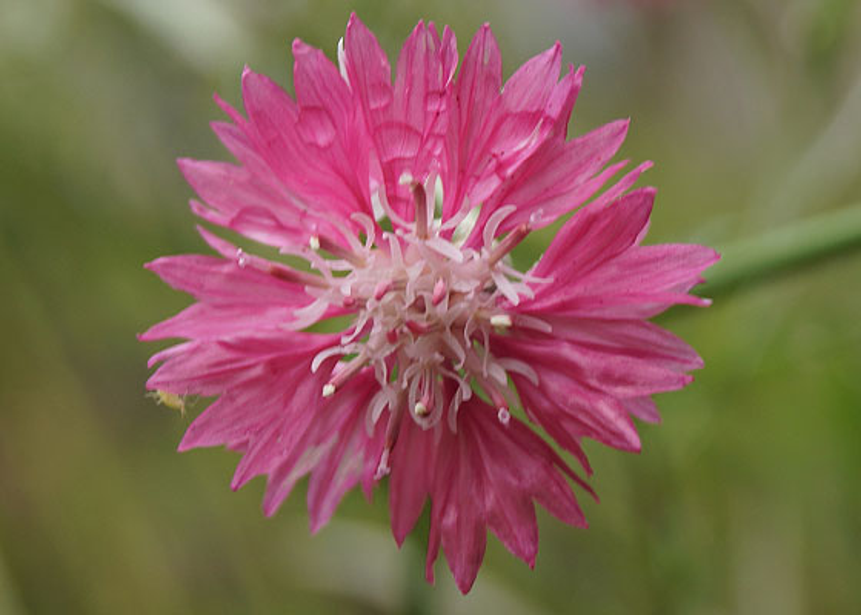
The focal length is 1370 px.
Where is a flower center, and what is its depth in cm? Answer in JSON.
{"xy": [423, 312], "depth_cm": 8.9}
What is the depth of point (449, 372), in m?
0.088
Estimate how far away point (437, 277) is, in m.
0.088
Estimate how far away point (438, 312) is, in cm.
8.7
